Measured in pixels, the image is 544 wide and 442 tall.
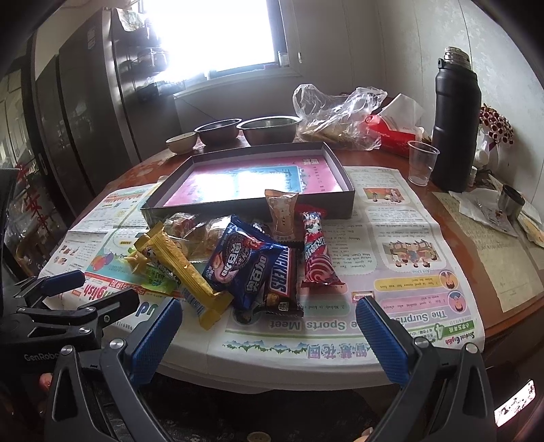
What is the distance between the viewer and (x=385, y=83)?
0.996m

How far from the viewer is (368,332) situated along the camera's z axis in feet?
0.297

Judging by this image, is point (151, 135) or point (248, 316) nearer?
point (248, 316)

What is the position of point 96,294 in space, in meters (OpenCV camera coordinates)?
(-0.230, 0.076, 0.199)

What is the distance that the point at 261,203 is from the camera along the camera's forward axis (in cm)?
25.0

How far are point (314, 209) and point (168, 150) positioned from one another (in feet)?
2.483

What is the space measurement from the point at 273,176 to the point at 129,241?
0.269 meters

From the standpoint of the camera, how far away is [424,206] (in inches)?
10.49

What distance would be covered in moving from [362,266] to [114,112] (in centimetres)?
118.1

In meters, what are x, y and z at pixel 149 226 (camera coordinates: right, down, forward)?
(-0.188, -0.018, 0.287)

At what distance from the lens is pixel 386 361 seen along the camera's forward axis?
68mm

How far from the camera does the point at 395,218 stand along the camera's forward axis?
0.248 metres

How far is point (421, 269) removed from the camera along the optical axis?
18.2 cm

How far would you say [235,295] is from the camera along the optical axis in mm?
178

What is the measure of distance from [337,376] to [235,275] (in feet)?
0.388

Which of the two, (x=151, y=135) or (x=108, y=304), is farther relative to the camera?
(x=151, y=135)

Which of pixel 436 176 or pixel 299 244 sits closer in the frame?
pixel 299 244
